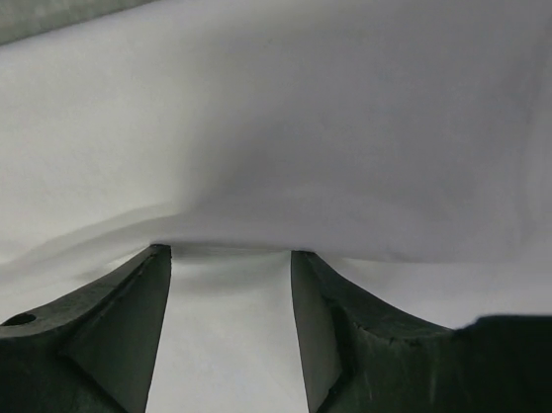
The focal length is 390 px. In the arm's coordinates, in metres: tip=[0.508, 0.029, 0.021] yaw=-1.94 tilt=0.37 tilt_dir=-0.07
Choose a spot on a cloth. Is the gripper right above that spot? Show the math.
Cloth: at (265, 115)
Going straight down, the gripper lands at: (229, 247)
Gap right in the picture ~ 0.013 m
Gap up in the picture ~ 0.050 m
Picture right, in the arm's axes = (cos(yaw), sin(yaw)) = (cos(-1.94), sin(-1.94)) = (-0.361, -0.933)
Picture up, in the arm's axes = (-sin(yaw), cos(yaw)) = (0.933, -0.361)
Move = gap right * picture right + gap up * picture up = 0.013 * (-0.361, -0.933) + 0.050 * (0.933, -0.361) = (0.042, -0.030) m
Target = tip + move = (0.508, 0.029) + (0.042, -0.030) = (0.550, -0.001) m
Length of the move = sqrt(0.042**2 + (-0.030)**2) = 0.052 m
Lined up (within 0.02 m)? 0.052 >= 0.02, so no
